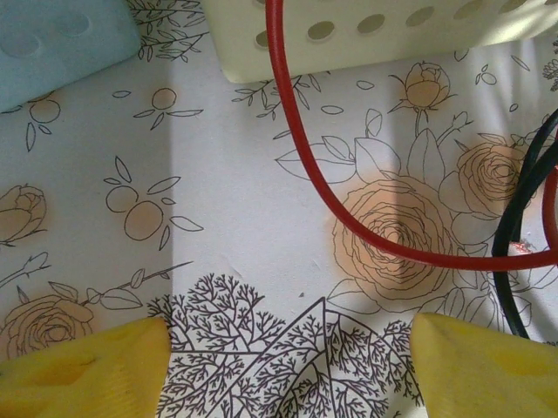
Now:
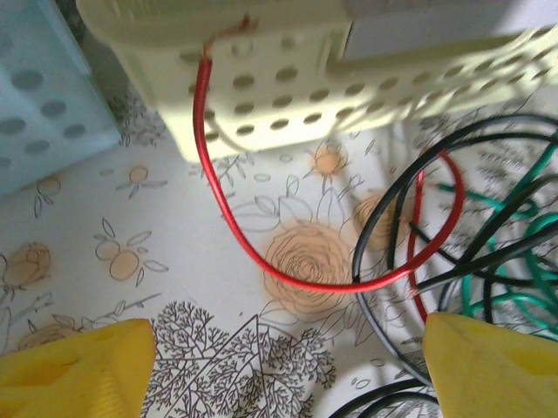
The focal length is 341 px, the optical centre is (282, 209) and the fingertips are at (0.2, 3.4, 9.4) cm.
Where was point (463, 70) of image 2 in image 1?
out of view
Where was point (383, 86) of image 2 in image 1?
out of view
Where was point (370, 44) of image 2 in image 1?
out of view
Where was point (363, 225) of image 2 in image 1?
[472, 181]
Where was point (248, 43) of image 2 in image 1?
out of view
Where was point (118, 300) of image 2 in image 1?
[135, 267]
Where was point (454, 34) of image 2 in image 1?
out of view
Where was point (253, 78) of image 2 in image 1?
out of view
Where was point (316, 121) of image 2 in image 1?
[422, 23]
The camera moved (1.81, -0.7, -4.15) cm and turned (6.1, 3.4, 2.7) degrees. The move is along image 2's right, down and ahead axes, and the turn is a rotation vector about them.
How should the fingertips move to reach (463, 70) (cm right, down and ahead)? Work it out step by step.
Same point in image 1: out of view, so can't triangulate
Depth by eye ~ 14.0 cm
Right of the camera ~ 7.6 cm
Down from the camera ~ -5.8 cm
Offset = (right, down, depth) - fingertips = (7.6, -5.8, 14.0) - (0.2, 3.4, 9.4) = (7.4, -9.2, 4.6) cm
Would closing now pinch that exact spot? no
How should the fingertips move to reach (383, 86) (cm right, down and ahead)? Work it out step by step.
Same point in image 1: out of view, so can't triangulate
Depth by eye ~ 13.5 cm
Right of the camera = (x - centre x) * depth / focal length = (383 - 282) * 13.5 / 341 = 4.0 cm
Down from the camera = (y - centre y) * depth / focal length = (86 - 209) * 13.5 / 341 = -4.9 cm
Offset = (right, down, depth) - fingertips = (4.0, -4.9, 13.5) - (0.2, 3.4, 9.4) = (3.8, -8.3, 4.1) cm
Would closing now pinch that exact spot? no
